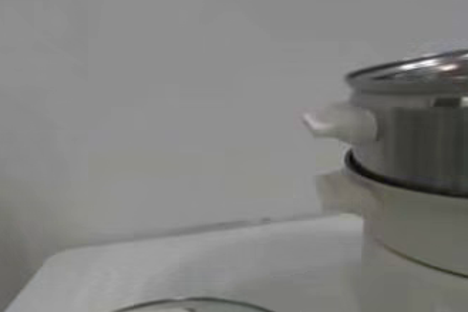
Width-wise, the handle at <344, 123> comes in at 5.1 centimetres.
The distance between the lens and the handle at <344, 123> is 34.6 centimetres.
